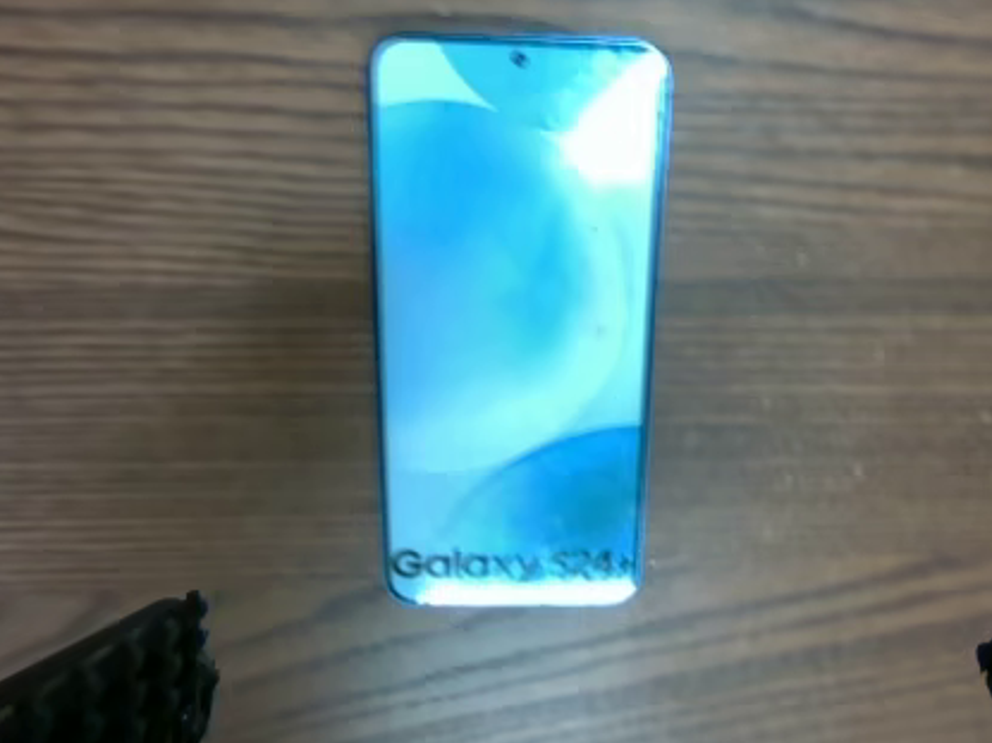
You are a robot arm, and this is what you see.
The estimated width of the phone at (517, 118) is 7 cm.
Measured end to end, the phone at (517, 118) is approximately 16 cm.
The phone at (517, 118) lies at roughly 19 cm from the camera.
